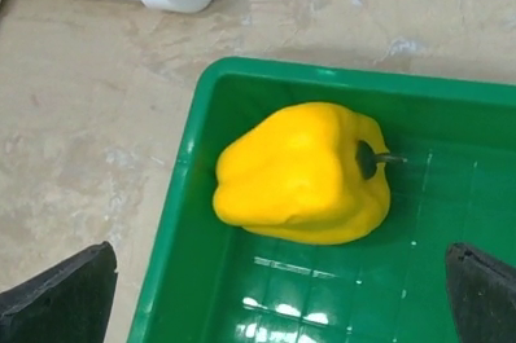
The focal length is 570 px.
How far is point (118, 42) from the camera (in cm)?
41.6
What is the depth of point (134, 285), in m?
0.360
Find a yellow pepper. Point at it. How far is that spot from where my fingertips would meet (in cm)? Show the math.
Where the fingertips would meet: at (280, 264), depth ≈ 14.8 cm
Yellow pepper: at (302, 185), depth ≈ 26.6 cm
Ahead = object depth - fingertip depth = 26.6 - 14.8 = 11.8 cm
Right of the fingertips ≈ 0.9 cm
Down from the fingertips ≈ -1.6 cm
Distance = √(ahead² + right² + down²) = √(11.8² + 0.9² + (-1.6)²) = 11.9 cm
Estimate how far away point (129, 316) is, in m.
0.356
